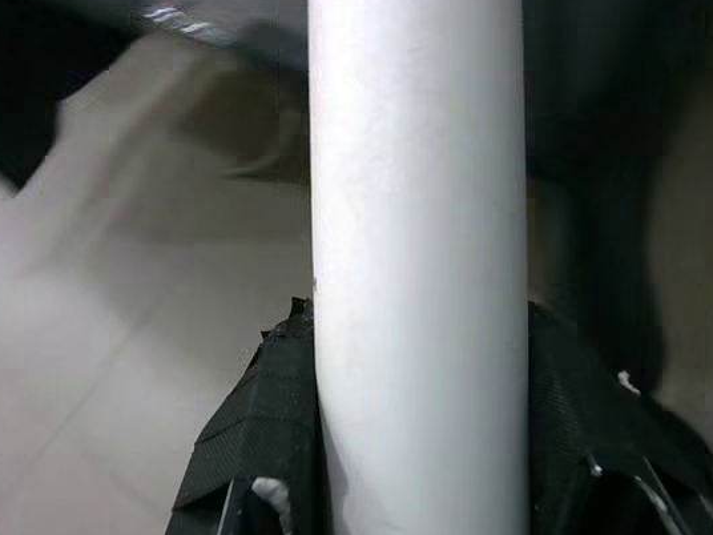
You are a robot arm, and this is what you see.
[INFO] point 355,491 camera depth: 0.07 m
[INFO] sensor-to-leg at 417,264 distance: 0.07 m
[INFO] camera range to point 85,421: 0.91 m
[INFO] the leg at 417,264 → point 193,300 length: 0.92 m
